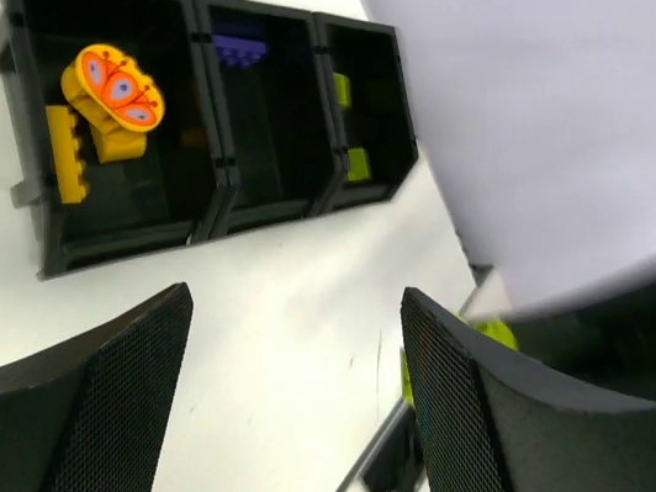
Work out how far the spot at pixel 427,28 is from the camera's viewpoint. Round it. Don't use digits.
fifty-nine centimetres
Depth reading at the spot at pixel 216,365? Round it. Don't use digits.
forty-one centimetres
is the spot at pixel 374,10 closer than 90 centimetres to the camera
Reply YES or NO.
YES
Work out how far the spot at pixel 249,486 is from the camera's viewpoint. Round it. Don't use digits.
forty-three centimetres
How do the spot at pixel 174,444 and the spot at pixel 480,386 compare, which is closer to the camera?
the spot at pixel 480,386
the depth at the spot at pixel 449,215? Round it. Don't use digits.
sixty-nine centimetres
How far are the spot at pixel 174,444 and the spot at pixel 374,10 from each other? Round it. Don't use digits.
fifty-five centimetres
